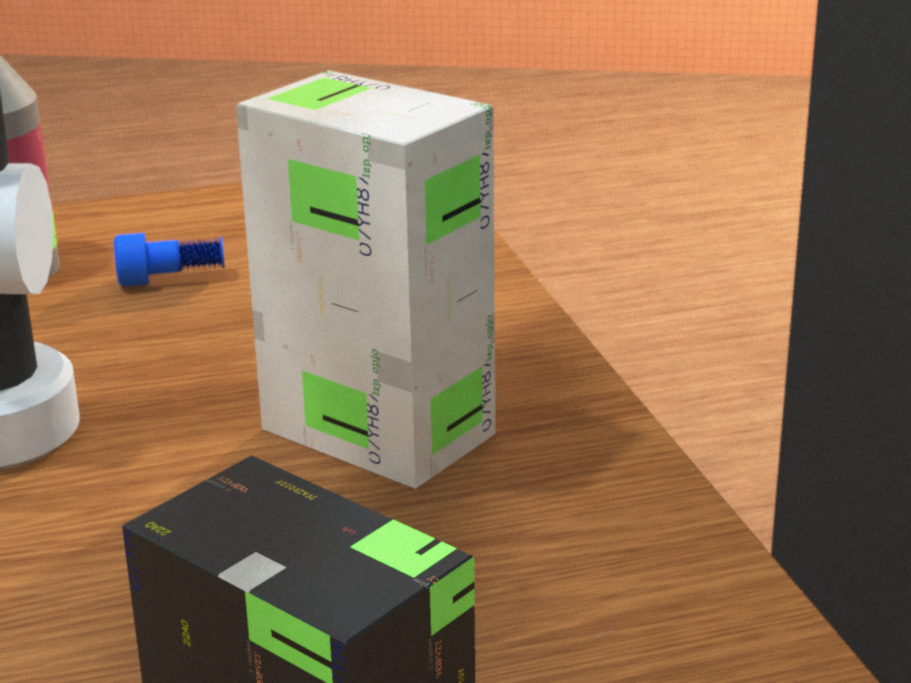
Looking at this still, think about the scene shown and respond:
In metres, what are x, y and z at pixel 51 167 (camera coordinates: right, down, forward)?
(-0.751, -0.324, 2.956)

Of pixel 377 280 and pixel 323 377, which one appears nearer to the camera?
pixel 377 280

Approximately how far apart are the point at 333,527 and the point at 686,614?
16.6cm

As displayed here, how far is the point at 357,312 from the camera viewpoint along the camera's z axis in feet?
2.37

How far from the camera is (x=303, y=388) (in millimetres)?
763

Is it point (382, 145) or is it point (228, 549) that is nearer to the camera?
point (228, 549)

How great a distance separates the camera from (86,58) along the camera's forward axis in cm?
360.8

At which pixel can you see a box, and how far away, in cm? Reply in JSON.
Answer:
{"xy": [372, 270], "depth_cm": 70.5}

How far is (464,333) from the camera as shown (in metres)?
0.74

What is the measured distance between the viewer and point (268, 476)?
603 millimetres

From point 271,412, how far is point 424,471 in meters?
0.09

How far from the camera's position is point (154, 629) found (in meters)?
0.59

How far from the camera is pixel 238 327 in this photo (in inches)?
35.50

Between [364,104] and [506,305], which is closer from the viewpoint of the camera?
[364,104]

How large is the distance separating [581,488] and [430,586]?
0.700 feet

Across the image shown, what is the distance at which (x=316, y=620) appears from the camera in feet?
1.71

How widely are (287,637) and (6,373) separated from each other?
29.1 cm

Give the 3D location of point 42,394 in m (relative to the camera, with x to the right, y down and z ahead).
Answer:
(-0.198, 0.025, 0.761)
